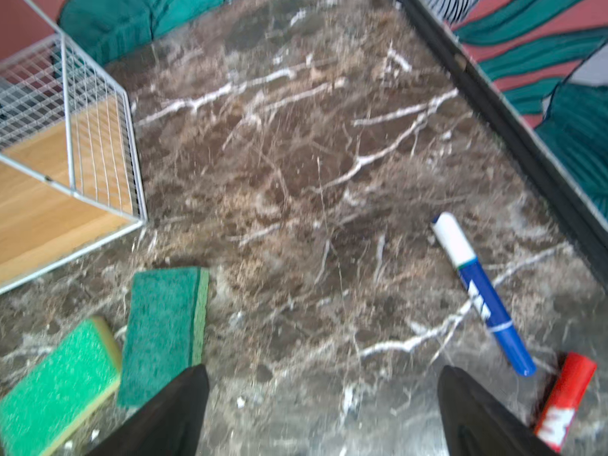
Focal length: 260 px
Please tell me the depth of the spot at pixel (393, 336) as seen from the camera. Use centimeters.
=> 21.8
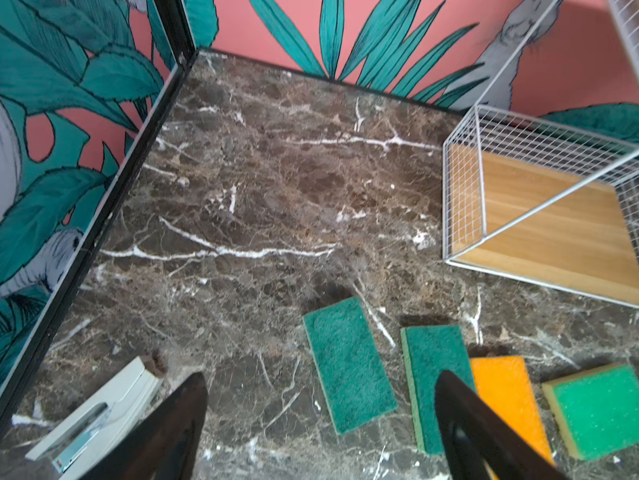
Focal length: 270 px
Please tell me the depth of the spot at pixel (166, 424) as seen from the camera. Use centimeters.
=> 7.3
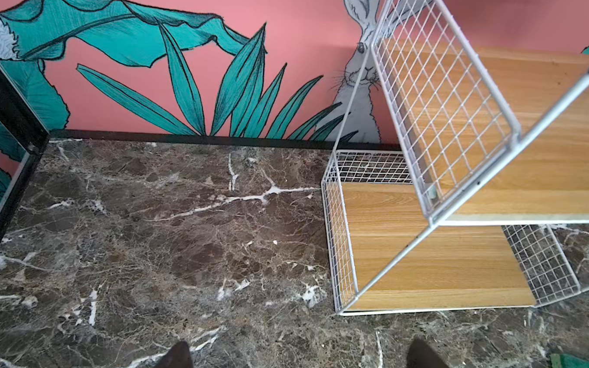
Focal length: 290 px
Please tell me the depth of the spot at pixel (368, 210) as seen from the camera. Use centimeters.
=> 46.6
